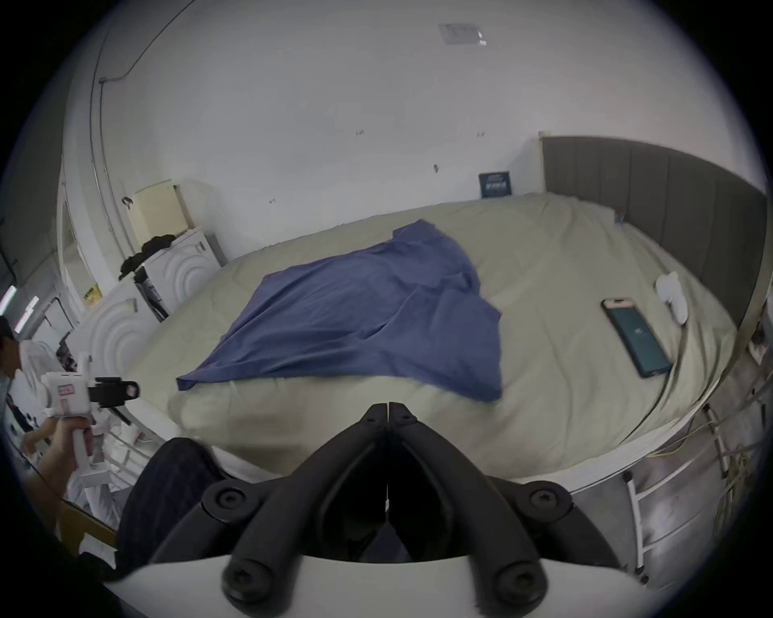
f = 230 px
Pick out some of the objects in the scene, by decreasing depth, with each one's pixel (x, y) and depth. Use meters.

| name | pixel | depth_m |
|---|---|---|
| dark blue box | [497, 184] | 1.022 |
| blue cloth | [410, 304] | 0.389 |

